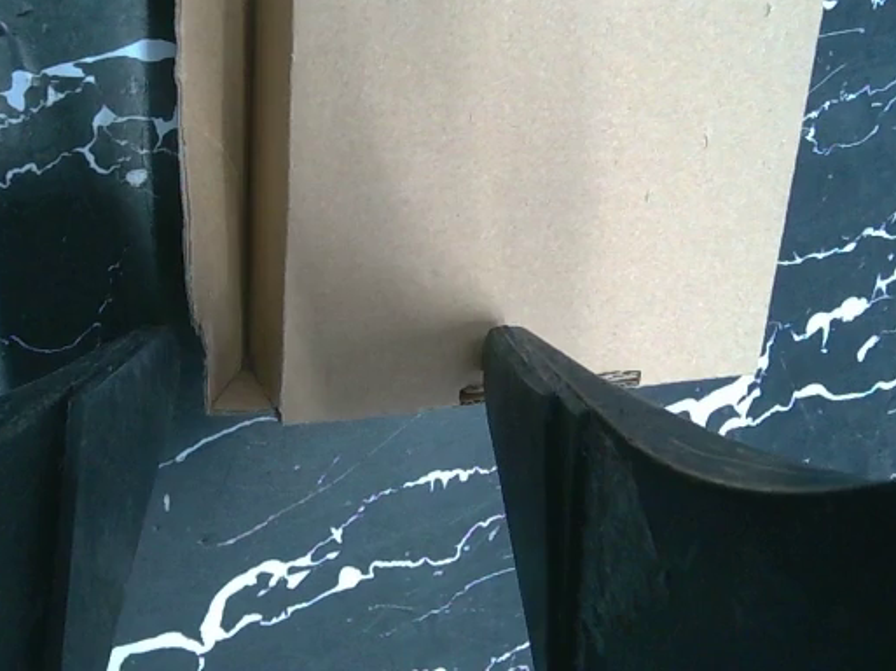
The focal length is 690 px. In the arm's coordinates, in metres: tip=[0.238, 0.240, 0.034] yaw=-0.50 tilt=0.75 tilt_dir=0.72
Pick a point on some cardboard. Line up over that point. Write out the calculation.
Cardboard: pixel (526, 67)
Spot straight below the gripper: (325, 335)
Offset right in the picture ~ 0.039 m
Offset up in the picture ~ 0.056 m
Picture right, in the arm's axes = (cos(yaw), sin(yaw)) = (cos(-0.50), sin(-0.50)) = (0.878, -0.479)
Picture up, in the arm's axes = (-sin(yaw), cos(yaw)) = (0.479, 0.878)
Move = offset right * picture right + offset up * picture up = 0.039 * (0.878, -0.479) + 0.056 * (0.479, 0.878) = (0.061, 0.030) m
Goal = tip + move = (0.238, 0.240) + (0.061, 0.030) = (0.299, 0.270) m
Length of the move = sqrt(0.061**2 + 0.030**2) = 0.068 m
Lined up to begin with (within 0.02 m)? 0.068 >= 0.02, so no
